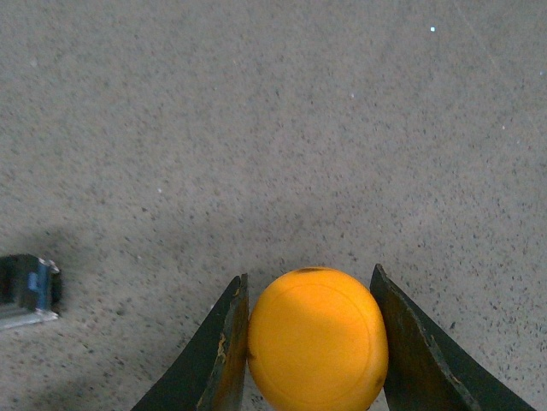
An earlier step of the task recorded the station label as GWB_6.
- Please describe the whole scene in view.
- A smooth, round orange object is positioned between two dark gripper fingers at the bottom of the view. Beneath them is a grey, speckled surface that fills most of the image. At the left edge, part of a dark object with a blue area and a silvery edge is visible.
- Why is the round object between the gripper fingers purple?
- The round object between the gripper fingers is orange, not purple.
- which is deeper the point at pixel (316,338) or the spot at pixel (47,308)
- the spot at pixel (47,308)
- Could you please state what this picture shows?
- The picture shows a round orange object between two dark gripper fingers over a speckled grey surface, with part of another dark object at the left edge.
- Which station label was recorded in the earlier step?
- The recorded station label was GWB_6.
